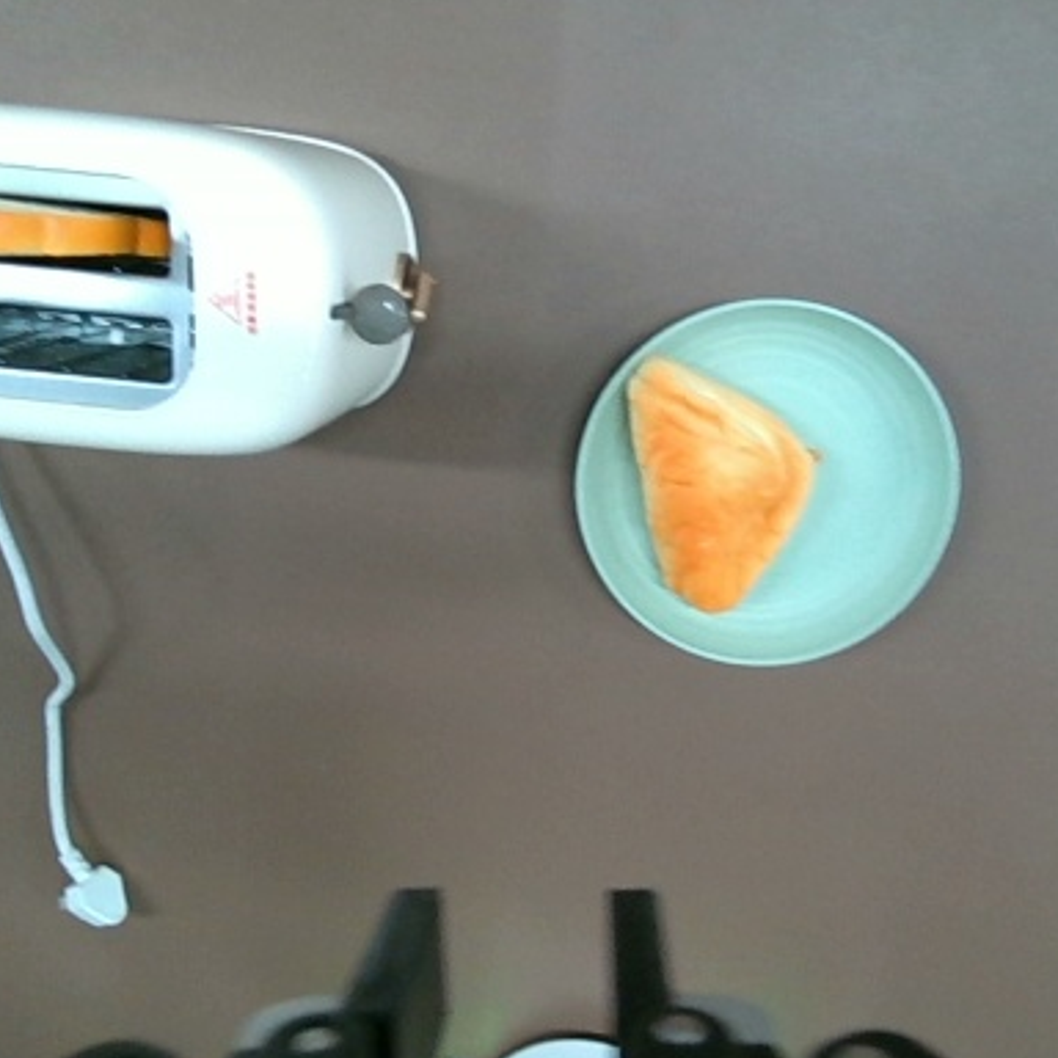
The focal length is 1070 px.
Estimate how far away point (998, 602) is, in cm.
59.5
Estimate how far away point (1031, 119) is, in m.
0.520
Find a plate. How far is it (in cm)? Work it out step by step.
Position in the image: (866, 546)
Edge pixels: (577, 483), (960, 483)
Size in pixels = 960 - 577 = 383 px
True size ~ 20.3 cm
Distance from the camera = focal length * true size / size in pixels = 1070 * 20.3 / 383 = 56.7 cm
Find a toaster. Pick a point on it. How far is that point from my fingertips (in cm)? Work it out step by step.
Where the fingertips would meet: at (531, 921), depth ~ 15.5 cm
Toaster: at (235, 334), depth ~ 41.2 cm
Ahead = object depth - fingertip depth = 41.2 - 15.5 = 25.7 cm
Right of the fingertips ~ -13.1 cm
Down from the fingertips ~ -14.0 cm
Total distance = sqrt(ahead**2 + right**2 + down**2) = sqrt(25.7**2 + (-13.1)**2 + (-14.0)**2) = 32.1 cm
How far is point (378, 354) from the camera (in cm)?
49.3
